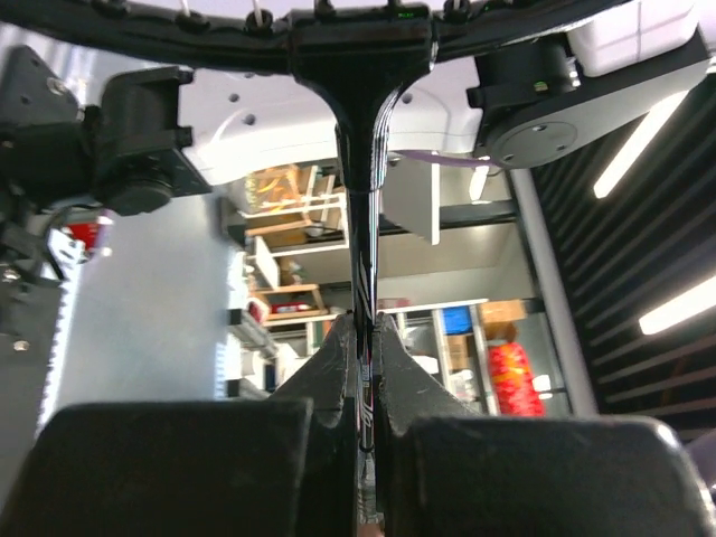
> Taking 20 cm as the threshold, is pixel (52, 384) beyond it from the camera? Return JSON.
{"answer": true}
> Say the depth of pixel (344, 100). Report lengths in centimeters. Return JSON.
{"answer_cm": 8.9}
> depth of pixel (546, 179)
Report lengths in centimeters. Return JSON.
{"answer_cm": 416.9}
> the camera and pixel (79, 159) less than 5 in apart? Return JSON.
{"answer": false}
